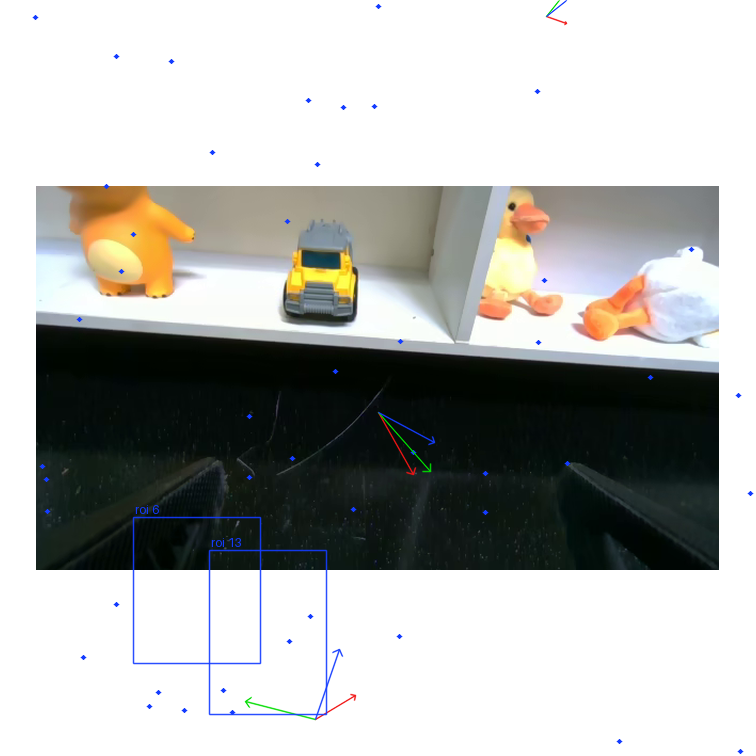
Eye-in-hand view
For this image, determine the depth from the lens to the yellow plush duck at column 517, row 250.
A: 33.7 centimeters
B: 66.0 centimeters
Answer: A
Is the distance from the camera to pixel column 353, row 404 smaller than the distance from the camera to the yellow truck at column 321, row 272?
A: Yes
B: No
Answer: B
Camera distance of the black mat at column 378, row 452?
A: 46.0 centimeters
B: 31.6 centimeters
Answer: B
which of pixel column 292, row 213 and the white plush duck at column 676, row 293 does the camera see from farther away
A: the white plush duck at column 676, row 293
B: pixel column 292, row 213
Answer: B
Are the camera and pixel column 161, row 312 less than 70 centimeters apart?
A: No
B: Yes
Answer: B
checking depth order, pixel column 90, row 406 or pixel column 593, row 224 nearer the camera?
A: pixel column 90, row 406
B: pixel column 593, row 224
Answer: A
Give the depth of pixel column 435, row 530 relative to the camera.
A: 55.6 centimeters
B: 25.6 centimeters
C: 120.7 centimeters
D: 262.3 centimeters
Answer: B
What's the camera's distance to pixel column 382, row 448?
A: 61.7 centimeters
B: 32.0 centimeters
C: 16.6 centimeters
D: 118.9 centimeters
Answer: B
